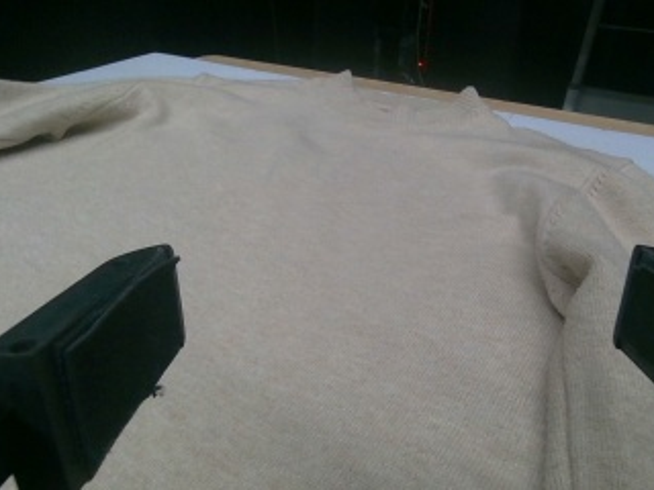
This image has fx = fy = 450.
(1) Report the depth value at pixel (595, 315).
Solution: I'd say 149 millimeters.
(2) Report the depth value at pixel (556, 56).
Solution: I'd say 1405 millimeters.
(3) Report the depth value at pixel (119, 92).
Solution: I'd say 396 millimeters.
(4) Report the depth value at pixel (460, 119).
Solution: I'd say 370 millimeters.
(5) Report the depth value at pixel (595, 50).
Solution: I'd say 1359 millimeters.
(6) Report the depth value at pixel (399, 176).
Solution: I'd say 304 millimeters.
